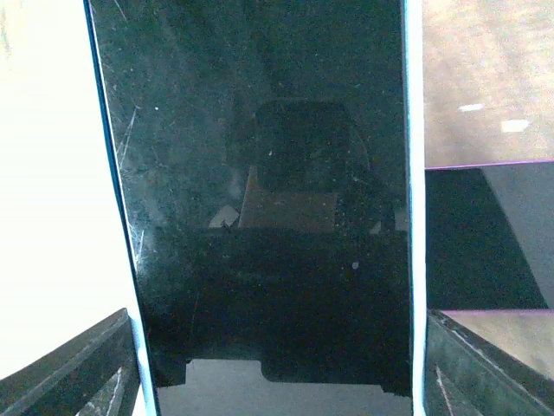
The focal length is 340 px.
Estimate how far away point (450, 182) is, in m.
0.166
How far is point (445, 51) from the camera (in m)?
0.181
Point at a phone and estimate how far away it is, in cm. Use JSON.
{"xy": [268, 143], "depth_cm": 7.8}
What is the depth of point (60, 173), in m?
0.206
